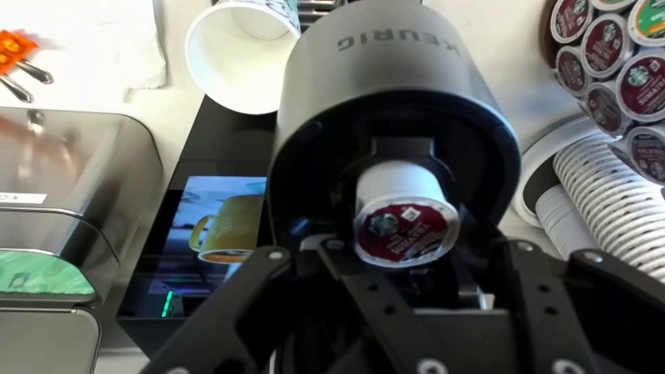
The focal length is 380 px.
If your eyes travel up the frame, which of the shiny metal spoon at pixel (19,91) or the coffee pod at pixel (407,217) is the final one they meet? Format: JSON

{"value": "the shiny metal spoon"}

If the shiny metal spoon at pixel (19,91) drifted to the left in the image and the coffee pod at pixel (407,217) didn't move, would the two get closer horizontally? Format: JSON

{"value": "no"}

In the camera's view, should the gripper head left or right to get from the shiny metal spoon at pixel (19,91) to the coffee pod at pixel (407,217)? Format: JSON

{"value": "right"}

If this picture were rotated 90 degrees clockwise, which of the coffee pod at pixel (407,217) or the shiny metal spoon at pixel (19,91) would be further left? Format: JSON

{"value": "the coffee pod"}

